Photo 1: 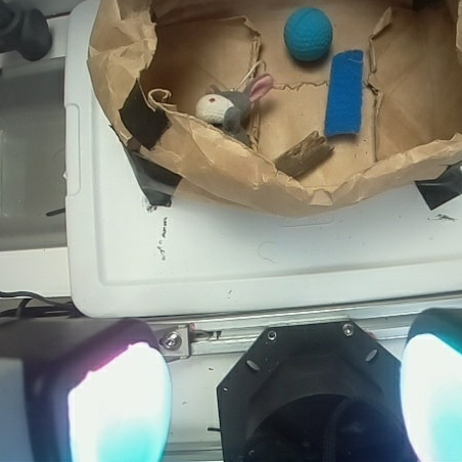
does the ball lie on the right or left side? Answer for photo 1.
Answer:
Right
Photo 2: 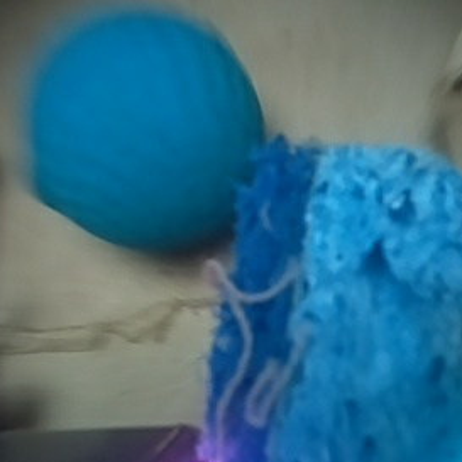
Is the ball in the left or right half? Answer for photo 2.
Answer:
Left
